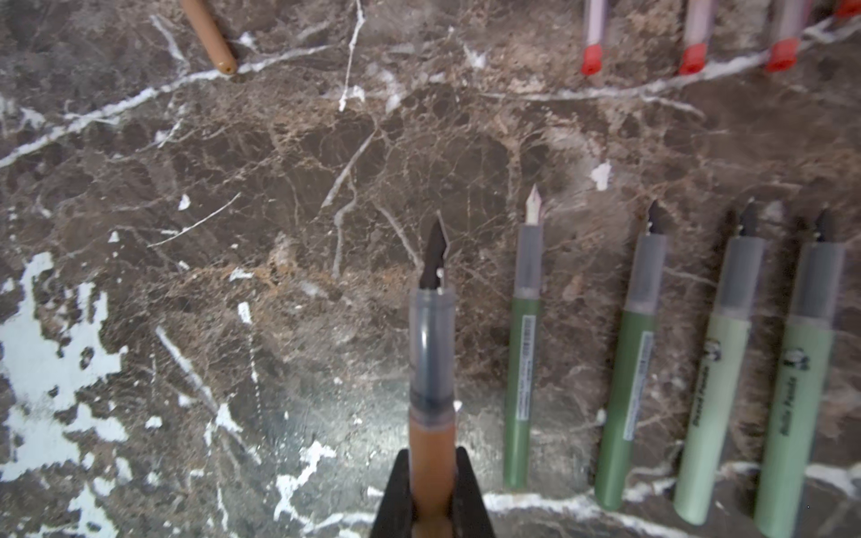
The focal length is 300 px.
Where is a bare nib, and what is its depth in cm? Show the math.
Pixel: (533, 202)
Endpoints: (532, 224), (534, 185)
Span in the image = √((534 - 532)² + (224 - 185)²) = 39 px
True span ≈ 1.6 cm
Depth = focal length · true span / span in the image = 300 · 1.6 / 39 = 12.3 cm
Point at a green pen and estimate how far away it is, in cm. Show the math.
Pixel: (644, 286)
Endpoints: (605, 508), (656, 223)
Span in the image = √((656 - 605)² + (508 - 223)²) = 290 px
True span ≈ 11.8 cm
Depth = focal length · true span / span in the image = 300 · 11.8 / 290 = 12.2 cm
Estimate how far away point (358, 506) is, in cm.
15.5
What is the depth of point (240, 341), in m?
0.165
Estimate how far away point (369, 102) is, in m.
0.151
